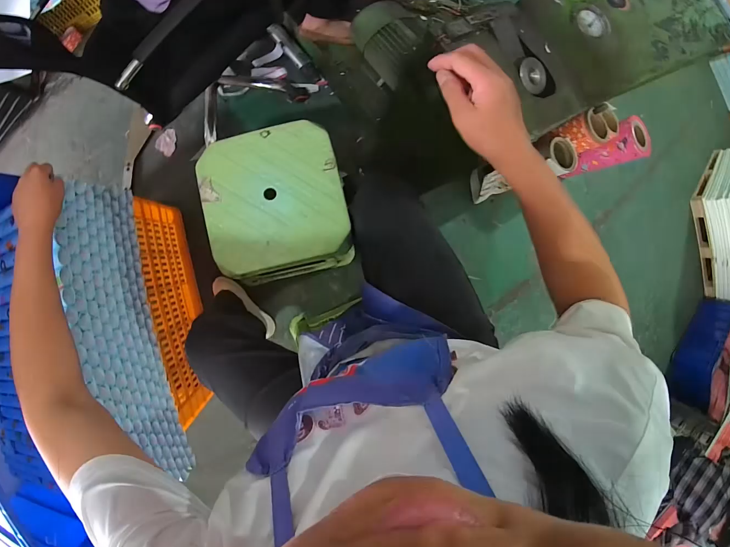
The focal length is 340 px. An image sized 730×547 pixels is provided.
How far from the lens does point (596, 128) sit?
73.1 centimetres

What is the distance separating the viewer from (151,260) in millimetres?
771

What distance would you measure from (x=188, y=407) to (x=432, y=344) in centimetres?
78.4

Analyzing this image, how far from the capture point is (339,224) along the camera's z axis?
2.069ft

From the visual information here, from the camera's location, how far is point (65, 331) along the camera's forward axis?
251 millimetres

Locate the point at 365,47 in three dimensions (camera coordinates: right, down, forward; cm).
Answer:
(2.8, -65.9, 82.6)

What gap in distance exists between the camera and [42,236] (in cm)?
24.8

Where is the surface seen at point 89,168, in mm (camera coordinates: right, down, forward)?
(-1076, -437, 962)

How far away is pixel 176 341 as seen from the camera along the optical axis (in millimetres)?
803

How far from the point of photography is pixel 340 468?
0.230 meters

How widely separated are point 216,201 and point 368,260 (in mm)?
316

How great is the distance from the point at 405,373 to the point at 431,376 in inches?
1.07

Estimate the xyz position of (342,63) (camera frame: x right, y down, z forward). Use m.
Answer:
(-0.047, -0.674, 0.928)

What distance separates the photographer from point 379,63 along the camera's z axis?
2.768 ft

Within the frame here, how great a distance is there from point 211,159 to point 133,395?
481mm

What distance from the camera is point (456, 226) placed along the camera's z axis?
1.288 m
